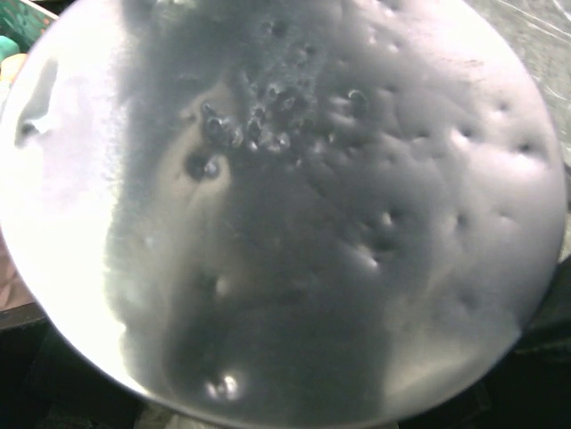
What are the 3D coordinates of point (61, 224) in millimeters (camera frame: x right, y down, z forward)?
(-31, 1, 48)

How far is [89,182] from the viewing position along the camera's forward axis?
0.05 meters

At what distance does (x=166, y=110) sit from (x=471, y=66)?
53mm

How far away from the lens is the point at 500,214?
52mm

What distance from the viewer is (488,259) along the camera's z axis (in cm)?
5.0

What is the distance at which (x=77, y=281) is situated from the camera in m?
0.05

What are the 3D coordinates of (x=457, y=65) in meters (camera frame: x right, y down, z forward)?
(0.031, -0.027, 0.062)

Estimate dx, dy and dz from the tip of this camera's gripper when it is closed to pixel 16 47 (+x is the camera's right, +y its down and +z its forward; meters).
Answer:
(-0.146, -0.113, 0.046)

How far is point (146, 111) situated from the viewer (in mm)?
53

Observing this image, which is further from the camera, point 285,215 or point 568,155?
point 568,155

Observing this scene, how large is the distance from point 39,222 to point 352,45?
58mm

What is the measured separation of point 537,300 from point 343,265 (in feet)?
0.09

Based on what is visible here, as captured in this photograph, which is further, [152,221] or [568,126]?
[568,126]

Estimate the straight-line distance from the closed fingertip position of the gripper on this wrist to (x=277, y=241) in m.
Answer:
0.10

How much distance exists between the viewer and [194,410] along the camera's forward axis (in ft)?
0.15

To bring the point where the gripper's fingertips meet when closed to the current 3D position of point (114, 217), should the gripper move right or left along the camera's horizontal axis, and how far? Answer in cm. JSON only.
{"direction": "left", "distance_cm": 1.8}

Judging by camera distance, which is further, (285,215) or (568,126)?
(568,126)

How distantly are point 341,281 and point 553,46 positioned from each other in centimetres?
32.2

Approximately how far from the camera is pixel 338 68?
2.38 inches

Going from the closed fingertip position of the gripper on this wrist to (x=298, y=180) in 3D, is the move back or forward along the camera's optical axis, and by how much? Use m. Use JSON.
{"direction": "back", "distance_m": 0.097}

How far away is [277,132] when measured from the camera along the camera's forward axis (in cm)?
5.4

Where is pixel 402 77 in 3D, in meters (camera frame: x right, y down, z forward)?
(0.021, -0.025, 0.061)

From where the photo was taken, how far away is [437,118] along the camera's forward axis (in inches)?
2.26

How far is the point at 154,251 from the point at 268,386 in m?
0.02

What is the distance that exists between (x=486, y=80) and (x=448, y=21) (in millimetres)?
14
